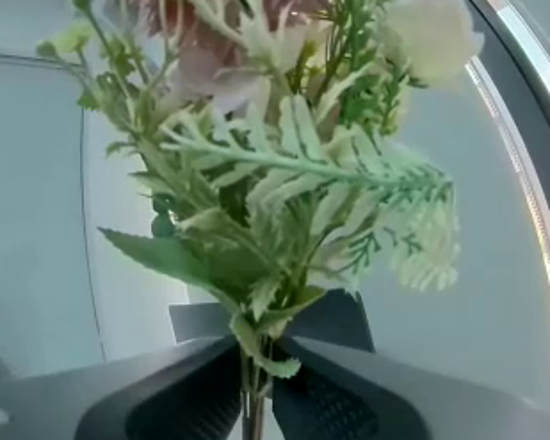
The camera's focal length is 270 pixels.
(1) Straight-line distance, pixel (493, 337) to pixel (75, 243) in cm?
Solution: ~137.8 cm
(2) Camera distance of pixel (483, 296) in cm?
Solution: ~38.7 cm
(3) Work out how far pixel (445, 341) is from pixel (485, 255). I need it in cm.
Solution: ~17.3 cm
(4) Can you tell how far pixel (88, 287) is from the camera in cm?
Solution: ~97.6 cm
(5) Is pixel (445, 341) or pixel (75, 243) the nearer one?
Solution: pixel (445, 341)
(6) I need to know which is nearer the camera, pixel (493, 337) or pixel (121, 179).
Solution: pixel (493, 337)
